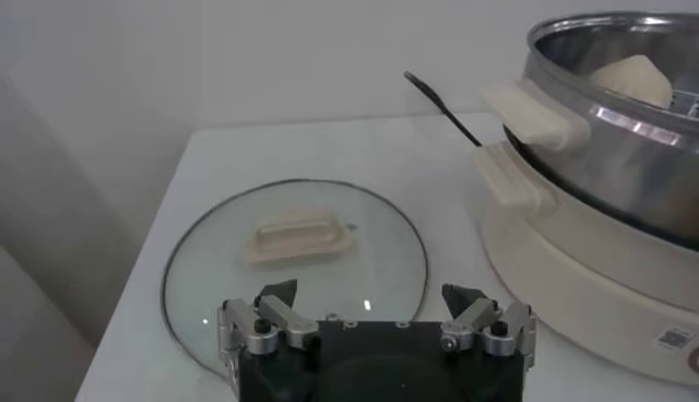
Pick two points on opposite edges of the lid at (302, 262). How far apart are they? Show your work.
Physical size ≈ 27.7 cm
Edges: (161, 304), (415, 229)
Size in pixels = √((415 − 161)² + (304 − 229)²) = 265 px
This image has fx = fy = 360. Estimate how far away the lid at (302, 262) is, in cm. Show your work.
Distance = focal length × physical size ÷ size in pixels = 360 × 27.7 ÷ 265 = 37.6 cm
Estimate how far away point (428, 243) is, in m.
0.412
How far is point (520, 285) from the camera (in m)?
0.338
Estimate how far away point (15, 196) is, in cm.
63.5
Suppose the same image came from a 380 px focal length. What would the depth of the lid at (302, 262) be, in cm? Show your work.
Distance = focal length × physical size ÷ size in pixels = 380 × 27.7 ÷ 265 = 39.7 cm
